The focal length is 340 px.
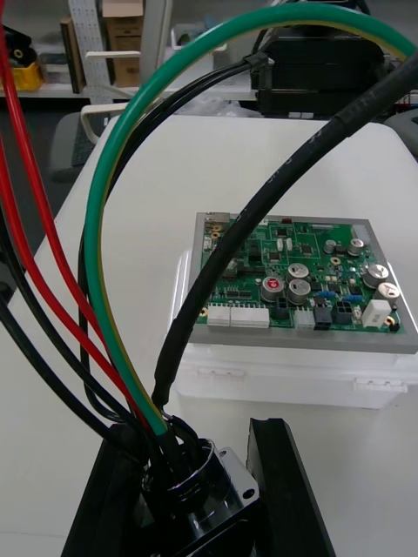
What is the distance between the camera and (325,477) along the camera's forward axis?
0.332 meters

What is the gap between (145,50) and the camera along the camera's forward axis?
1102 millimetres

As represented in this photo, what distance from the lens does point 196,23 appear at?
2.307 m

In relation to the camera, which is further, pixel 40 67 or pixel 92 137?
pixel 40 67

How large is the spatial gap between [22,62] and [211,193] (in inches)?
96.64

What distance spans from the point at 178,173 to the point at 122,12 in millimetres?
1907

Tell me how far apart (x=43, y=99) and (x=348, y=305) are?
3154 millimetres

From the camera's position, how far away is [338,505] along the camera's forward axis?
12.47 inches

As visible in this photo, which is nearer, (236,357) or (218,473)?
(218,473)

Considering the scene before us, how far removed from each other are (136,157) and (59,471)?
61.2cm

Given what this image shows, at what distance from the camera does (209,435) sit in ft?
1.173

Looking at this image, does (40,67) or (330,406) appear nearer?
(330,406)

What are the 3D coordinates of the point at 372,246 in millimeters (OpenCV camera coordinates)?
(168, -31, 345)

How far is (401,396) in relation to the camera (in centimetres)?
38.9

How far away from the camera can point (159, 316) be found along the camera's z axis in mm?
464

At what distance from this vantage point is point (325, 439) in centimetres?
35.5

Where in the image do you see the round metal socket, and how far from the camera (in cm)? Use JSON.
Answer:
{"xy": [193, 459], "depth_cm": 8.7}

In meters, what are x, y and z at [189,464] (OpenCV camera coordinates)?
(-0.004, 0.047, 0.086)
